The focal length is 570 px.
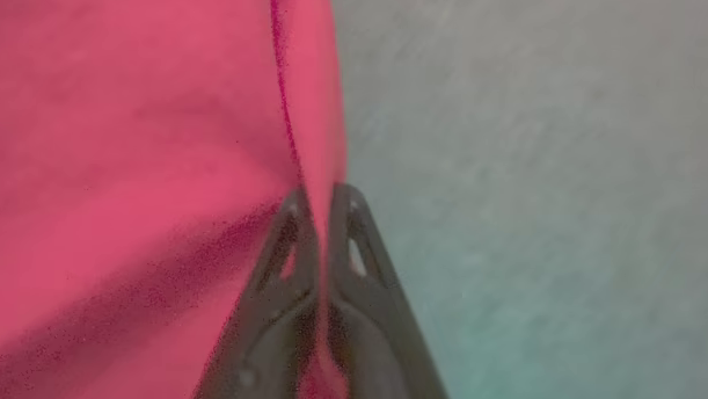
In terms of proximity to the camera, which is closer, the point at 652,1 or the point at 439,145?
the point at 439,145

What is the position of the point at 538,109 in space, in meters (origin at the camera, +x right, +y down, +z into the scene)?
(0.046, -0.023, 0.145)

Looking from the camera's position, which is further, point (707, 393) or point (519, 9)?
point (519, 9)

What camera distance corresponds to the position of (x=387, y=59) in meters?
0.139

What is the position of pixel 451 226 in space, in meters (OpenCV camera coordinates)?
(0.022, 0.006, 0.131)

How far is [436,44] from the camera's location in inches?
5.69

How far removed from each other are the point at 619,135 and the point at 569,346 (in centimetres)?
5.6

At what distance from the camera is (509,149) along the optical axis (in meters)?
0.140

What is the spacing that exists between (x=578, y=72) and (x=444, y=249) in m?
0.064

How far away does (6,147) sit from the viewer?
11.5 cm

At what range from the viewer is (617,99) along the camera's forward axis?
0.152 meters

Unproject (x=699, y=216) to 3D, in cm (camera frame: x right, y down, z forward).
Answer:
(8.5, 0.4, 14.7)

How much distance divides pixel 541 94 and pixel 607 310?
0.054 metres

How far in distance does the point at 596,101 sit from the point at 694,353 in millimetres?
64

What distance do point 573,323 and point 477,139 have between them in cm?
4.6

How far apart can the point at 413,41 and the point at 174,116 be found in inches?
2.46

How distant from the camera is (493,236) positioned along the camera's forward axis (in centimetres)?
13.2

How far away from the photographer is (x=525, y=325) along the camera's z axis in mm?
128

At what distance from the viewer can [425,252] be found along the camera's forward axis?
12.8cm

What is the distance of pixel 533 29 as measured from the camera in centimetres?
15.3
